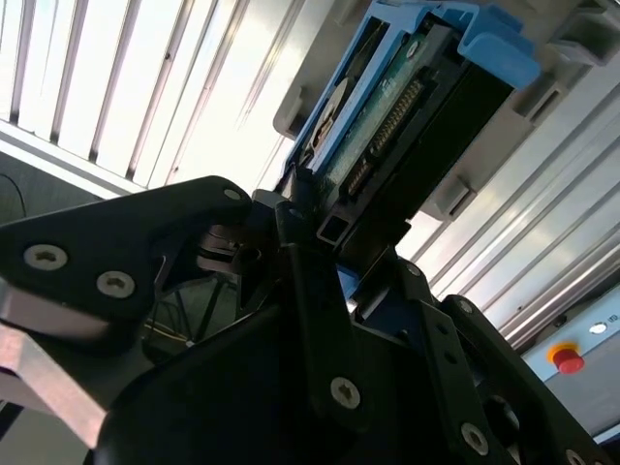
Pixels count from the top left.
How far does the surface at [270, 129] lie from the point of view of this shot? -> 37.1 centimetres
quick q: the surface at [581, 211] farther from cam than the surface at [19, 50]? -> yep
Find the distance between the surface at [558, 282] and the camera. -> 45.1 centimetres
What's the distance to the surface at [479, 36] from the camera position? -> 8.7 centimetres
